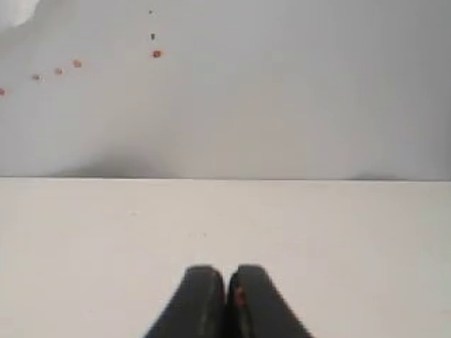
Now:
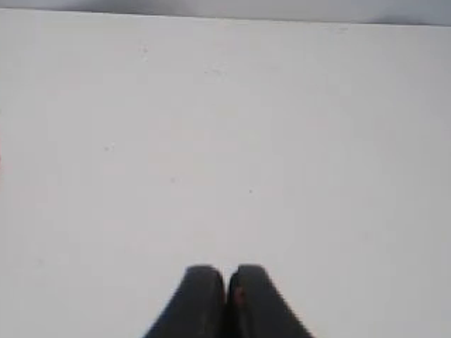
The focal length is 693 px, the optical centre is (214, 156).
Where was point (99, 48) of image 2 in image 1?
[89, 214]
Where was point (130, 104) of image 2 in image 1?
[119, 271]
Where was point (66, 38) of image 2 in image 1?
[58, 205]
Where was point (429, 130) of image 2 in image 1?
[410, 288]
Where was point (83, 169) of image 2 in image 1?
out of view
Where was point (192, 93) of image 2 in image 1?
[179, 257]
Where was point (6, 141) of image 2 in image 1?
out of view
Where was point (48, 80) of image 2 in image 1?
[39, 249]
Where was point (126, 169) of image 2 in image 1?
out of view
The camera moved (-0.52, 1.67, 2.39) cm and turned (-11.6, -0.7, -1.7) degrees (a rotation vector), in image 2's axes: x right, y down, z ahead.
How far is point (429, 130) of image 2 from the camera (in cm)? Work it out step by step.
Same point in image 1: (410, 288)
Lens distortion: small
With the camera's turn undone = (410, 288) rotated by (11.6, 0.7, 1.7) degrees = (414, 152)
Disparity in y = 152 − 130 = 22 px
Pixels from centre = 152 − 156 = -4 px
Depth = (focal length × move down − pixels from centre × move ahead) ÷ disparity = (693 × 1.67 − (-4) × 2.39) ÷ 22 = (1157.31 − (-9.56)) ÷ 22 = 1166.87 ÷ 22 = 53.0 cm
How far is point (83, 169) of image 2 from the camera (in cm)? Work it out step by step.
Same point in image 1: out of view, so can't triangulate
Depth by eye ≈ 47.6 cm
